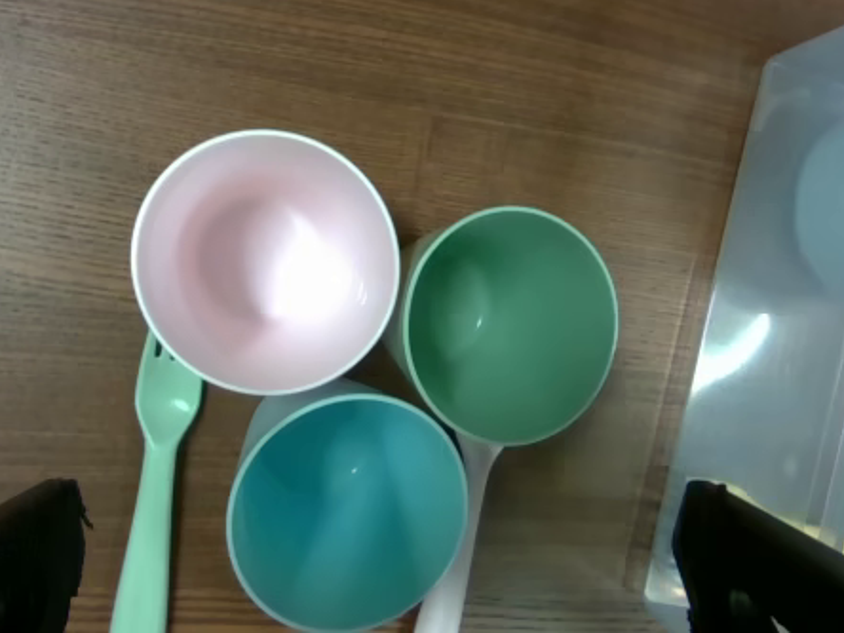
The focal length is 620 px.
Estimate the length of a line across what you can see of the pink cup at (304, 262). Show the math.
Actual size ~ 7.6 cm
Opposite edges: (132, 262), (398, 262)
Apparent size = 398 - 132 = 266 px
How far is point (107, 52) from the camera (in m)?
0.237
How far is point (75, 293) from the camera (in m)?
0.241
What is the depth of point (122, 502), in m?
0.251
